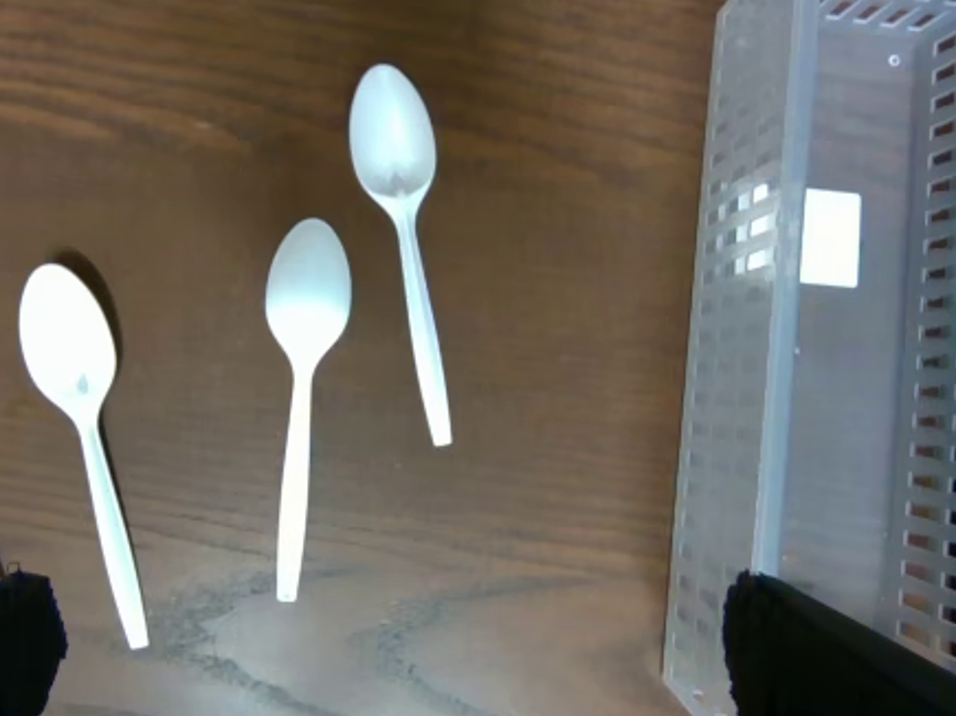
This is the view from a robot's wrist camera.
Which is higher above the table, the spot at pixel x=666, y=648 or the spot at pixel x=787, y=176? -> the spot at pixel x=787, y=176
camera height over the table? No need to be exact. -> 32 cm
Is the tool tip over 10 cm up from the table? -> yes
